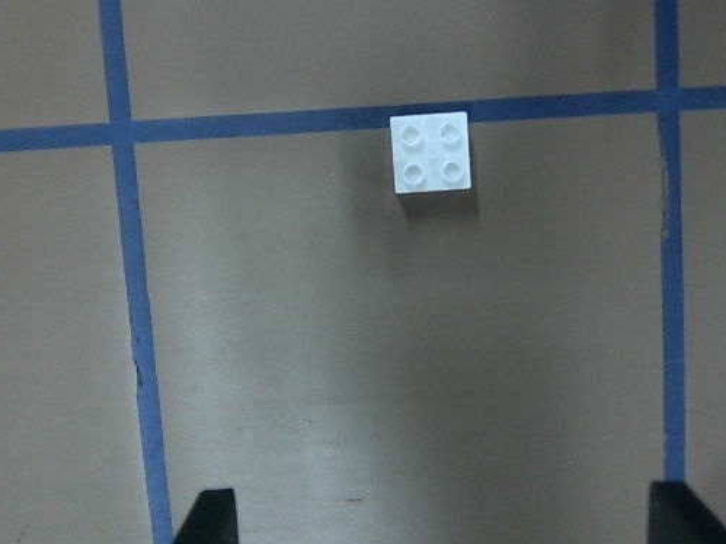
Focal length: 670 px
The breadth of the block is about three centimetres.
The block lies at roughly twenty-eight centimetres from the camera.
